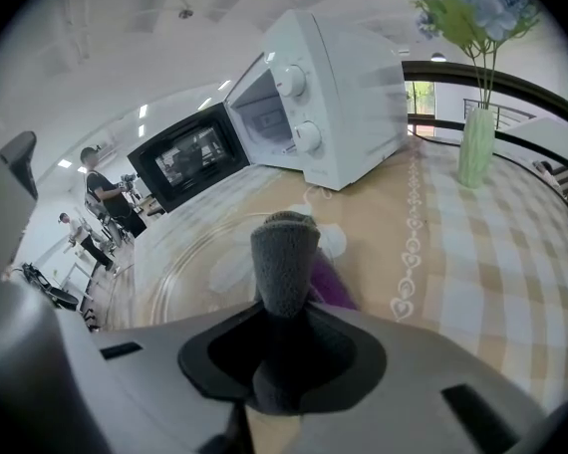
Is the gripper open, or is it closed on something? The gripper appears to be closed on a grey cloth.
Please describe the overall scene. A gripper is positioned above a table with a beige and white checked covering, on which a white appliance with two dials stands with its door open. A round transparent plate lies on the table, and a pale green vase holds blue flowers to the right. In the background, people stand in a bright indoor space with white walls and ceiling lights.
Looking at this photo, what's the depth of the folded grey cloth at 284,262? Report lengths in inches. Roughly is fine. 3
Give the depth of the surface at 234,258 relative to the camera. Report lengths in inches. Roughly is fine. 8
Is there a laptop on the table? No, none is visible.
